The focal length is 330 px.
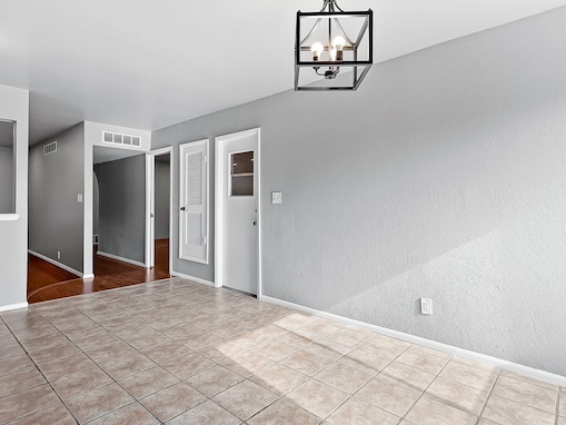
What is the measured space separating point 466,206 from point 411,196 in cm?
40

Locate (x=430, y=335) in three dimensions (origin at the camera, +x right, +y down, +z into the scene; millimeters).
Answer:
(1171, 977, 2674)

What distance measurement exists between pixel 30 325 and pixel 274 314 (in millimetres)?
2307

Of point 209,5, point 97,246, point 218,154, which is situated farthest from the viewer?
point 97,246

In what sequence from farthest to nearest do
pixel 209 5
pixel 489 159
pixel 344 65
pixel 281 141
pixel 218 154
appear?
pixel 218 154
pixel 281 141
pixel 489 159
pixel 209 5
pixel 344 65

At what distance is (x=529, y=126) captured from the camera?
2.27 meters

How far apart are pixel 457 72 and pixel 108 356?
3390 millimetres

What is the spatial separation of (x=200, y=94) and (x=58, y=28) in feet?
5.17

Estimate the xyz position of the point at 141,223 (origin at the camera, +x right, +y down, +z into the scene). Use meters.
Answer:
(-2.59, 0.19, 5.82)

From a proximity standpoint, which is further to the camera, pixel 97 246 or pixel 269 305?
pixel 97 246

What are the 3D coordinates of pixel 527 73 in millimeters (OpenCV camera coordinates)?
(1641, -935, 2265)

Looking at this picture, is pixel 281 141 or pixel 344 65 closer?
pixel 344 65

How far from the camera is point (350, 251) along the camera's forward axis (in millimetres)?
3118

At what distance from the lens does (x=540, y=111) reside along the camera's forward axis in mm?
2227

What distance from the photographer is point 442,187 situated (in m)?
2.61

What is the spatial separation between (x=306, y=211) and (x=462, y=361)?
1.82 meters

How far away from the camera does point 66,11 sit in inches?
80.5

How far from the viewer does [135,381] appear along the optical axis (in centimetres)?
206

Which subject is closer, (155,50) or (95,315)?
(155,50)

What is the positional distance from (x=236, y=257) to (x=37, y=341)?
7.30ft

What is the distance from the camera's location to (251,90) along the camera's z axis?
3.59 m

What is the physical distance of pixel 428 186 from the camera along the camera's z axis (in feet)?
8.76

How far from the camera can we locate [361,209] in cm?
304
